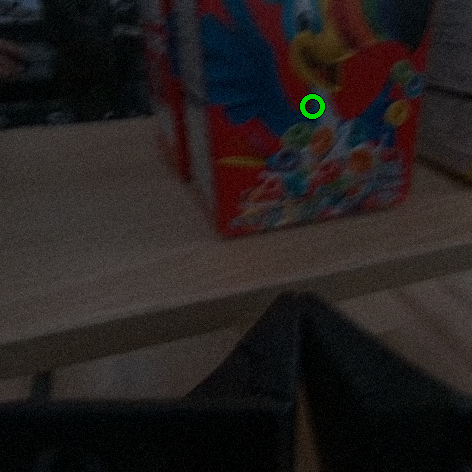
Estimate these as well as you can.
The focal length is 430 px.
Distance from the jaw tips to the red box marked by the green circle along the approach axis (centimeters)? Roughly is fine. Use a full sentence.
Looking down the gripper's axis, the fingertips are behind the red box marked by the green circle by 4 centimetres.
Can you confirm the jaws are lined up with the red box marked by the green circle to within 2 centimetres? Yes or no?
no
